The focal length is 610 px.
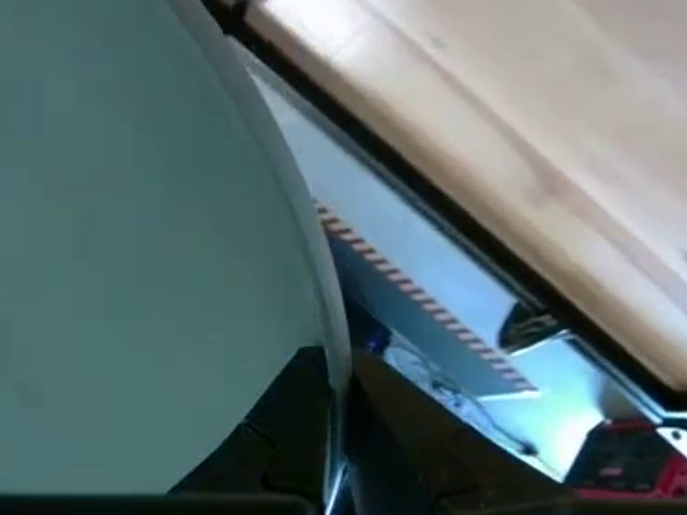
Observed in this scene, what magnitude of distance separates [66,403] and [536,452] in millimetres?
3308

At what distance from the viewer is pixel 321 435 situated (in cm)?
7.2

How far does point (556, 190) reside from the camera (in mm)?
403

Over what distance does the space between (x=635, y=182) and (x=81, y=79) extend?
33.4cm

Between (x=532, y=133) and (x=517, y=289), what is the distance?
148mm

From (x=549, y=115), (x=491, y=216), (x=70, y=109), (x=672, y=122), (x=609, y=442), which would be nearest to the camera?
(x=70, y=109)

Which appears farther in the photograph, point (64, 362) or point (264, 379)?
point (64, 362)

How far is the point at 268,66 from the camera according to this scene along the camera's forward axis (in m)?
0.46

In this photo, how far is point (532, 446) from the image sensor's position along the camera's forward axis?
10.275 ft

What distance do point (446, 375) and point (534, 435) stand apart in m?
0.49

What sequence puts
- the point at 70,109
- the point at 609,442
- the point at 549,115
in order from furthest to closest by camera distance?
the point at 609,442, the point at 549,115, the point at 70,109

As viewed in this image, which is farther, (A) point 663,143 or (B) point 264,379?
(A) point 663,143

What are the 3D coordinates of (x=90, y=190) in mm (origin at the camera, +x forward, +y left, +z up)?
(118, 51, 14)

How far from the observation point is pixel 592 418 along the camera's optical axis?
2521 mm

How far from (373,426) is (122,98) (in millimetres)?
71

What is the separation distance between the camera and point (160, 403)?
13.5 centimetres

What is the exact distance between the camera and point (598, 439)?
7.931 ft

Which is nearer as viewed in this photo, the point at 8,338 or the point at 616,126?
the point at 8,338

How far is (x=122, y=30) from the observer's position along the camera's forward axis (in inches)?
3.82

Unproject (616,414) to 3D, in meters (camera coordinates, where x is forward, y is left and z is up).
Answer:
(2.387, -1.031, -0.600)

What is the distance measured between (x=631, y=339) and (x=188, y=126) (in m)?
0.46

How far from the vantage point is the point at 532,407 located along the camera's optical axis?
9.084ft

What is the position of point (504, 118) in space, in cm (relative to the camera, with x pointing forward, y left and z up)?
(38.2, -9.7, 8.4)
